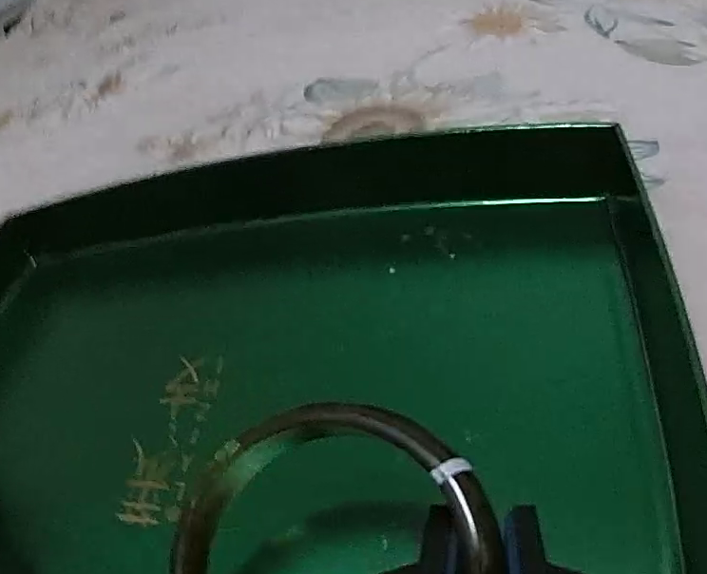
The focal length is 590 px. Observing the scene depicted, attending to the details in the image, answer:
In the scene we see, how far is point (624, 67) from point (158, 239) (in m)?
0.272

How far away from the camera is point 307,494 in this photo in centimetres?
14.4

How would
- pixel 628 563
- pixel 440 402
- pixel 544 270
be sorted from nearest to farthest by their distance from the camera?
pixel 628 563
pixel 440 402
pixel 544 270

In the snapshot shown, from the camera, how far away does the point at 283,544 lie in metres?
0.135

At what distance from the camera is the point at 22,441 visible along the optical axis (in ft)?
0.627

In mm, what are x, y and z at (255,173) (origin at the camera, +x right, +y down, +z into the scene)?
(-41, -47, 236)

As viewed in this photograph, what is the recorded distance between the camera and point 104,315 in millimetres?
233

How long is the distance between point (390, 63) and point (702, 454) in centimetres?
32.2

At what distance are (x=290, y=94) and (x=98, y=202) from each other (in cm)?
14.8

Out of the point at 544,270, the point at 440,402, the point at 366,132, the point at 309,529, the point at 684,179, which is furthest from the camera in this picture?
the point at 366,132

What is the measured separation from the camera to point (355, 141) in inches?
8.67

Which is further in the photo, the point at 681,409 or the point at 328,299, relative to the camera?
the point at 328,299

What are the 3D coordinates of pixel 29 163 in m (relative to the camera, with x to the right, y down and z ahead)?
(-0.266, -0.105, 0.414)

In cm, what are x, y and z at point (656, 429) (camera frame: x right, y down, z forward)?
(7.6, 3.5, 13.1)

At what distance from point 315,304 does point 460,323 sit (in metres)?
0.052

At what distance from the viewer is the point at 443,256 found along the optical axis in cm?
20.4

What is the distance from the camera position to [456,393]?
0.519 feet

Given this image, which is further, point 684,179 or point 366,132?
point 366,132

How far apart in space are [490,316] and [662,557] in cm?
9.1

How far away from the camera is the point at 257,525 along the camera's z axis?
0.461ft

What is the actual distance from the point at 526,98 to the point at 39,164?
352mm

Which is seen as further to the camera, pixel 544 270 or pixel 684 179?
pixel 684 179

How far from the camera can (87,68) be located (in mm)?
624
